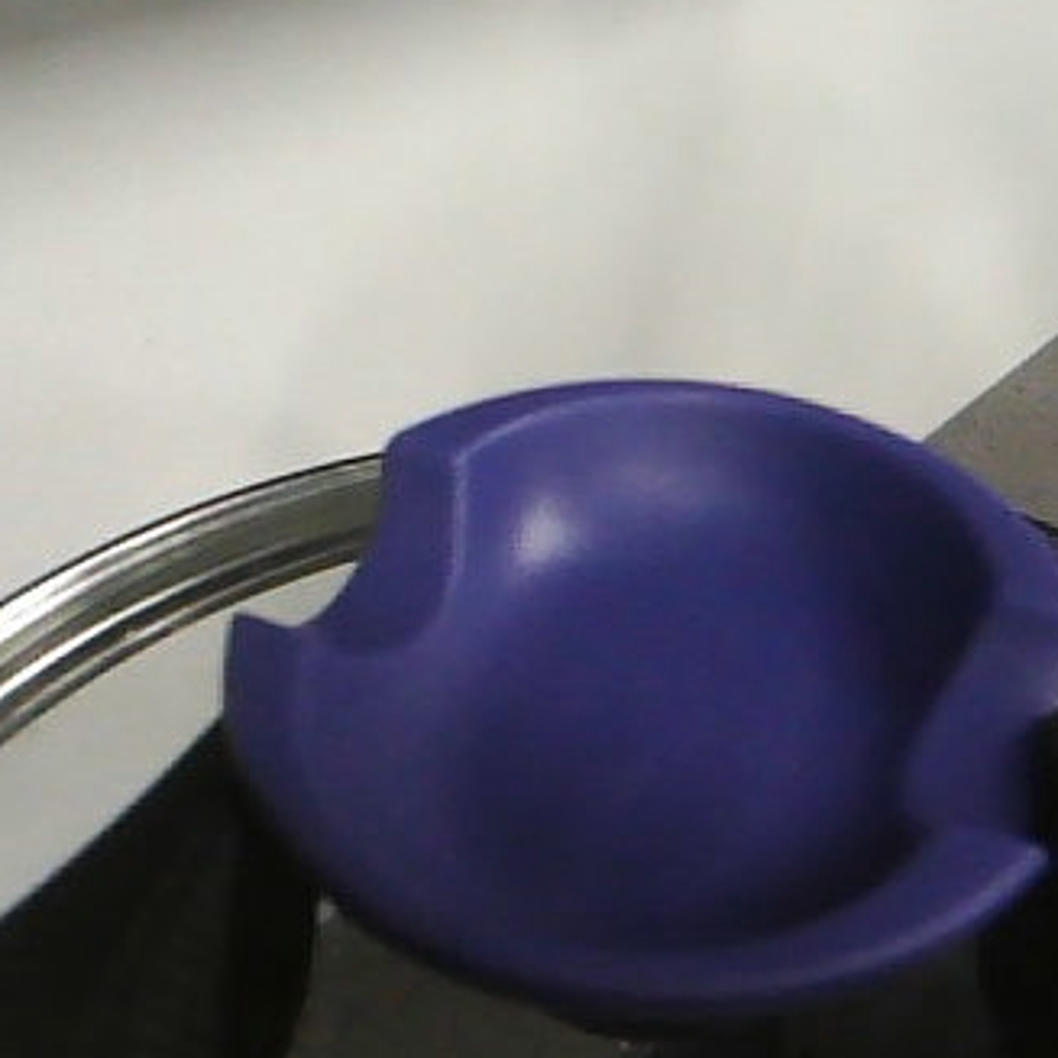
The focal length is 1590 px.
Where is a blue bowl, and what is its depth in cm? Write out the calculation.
Position in the image: (658, 713)
Opposite edges: (241, 621), (1028, 774)
Size in the image = sqrt((1028 - 241)^2 + (774 - 621)^2) = 802 px
Actual size: about 5.5 cm
Distance = focal length * actual size / size in the image = 1590 * 5.5 / 802 = 10.9 cm
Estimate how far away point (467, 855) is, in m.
0.107
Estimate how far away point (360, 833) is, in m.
0.097
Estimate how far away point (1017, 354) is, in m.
0.733
